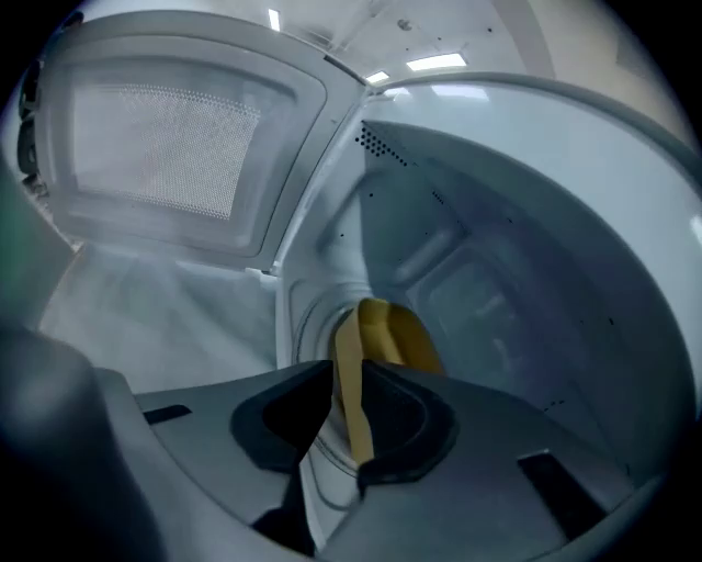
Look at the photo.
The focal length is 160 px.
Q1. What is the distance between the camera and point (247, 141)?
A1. 10.2 cm.

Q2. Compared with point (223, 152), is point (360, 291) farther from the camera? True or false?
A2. True.

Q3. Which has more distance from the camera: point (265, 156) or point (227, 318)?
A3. Point (227, 318).

